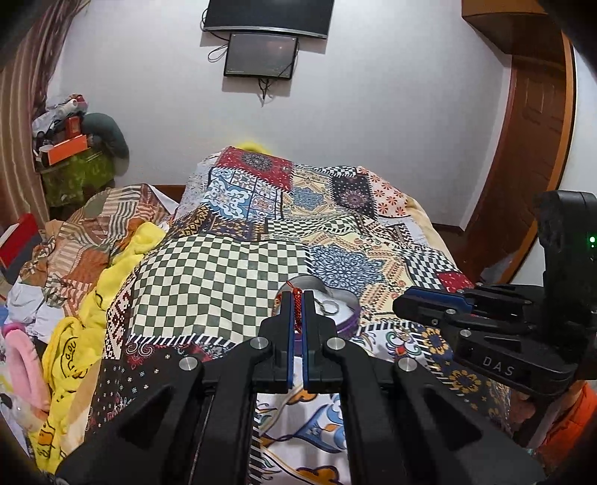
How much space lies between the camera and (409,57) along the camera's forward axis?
3.473 feet

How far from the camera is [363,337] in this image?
0.750 feet

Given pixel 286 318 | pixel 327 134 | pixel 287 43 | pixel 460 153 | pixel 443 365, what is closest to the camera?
pixel 286 318

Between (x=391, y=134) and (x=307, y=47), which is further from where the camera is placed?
(x=391, y=134)

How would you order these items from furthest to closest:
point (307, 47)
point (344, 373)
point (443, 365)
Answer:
point (307, 47)
point (443, 365)
point (344, 373)

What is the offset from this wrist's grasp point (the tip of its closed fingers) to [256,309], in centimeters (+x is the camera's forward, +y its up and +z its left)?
(14.7, -5.3, 5.4)

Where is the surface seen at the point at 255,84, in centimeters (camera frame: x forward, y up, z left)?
(112.4, 93.4, 26.4)

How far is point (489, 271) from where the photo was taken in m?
1.260

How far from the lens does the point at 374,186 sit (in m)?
0.784

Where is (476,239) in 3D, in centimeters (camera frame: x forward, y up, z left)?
(167.6, 0.7, -165.2)

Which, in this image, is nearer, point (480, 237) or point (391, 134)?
point (391, 134)

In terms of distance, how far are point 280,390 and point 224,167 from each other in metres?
0.634

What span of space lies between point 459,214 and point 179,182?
2.513m

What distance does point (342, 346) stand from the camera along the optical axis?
0.077 metres

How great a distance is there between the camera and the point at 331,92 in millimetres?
1209

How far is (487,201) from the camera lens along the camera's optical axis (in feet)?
5.118

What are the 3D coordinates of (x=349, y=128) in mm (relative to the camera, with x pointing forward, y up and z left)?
(1368, 738, -335)

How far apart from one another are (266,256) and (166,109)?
139.0cm

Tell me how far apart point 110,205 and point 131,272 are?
27.11 inches

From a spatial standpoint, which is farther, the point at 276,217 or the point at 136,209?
the point at 136,209

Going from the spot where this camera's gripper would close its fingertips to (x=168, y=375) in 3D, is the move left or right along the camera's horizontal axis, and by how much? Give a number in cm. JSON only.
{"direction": "left", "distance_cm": 4.3}

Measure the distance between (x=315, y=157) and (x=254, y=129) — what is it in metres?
0.446

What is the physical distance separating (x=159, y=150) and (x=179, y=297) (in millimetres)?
1440

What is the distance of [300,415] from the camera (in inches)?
6.12

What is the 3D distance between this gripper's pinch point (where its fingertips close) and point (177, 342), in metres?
0.173

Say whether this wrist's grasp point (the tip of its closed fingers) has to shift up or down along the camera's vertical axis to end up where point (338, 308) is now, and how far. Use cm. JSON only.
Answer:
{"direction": "down", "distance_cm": 4.2}

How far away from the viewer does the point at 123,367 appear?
0.562 feet
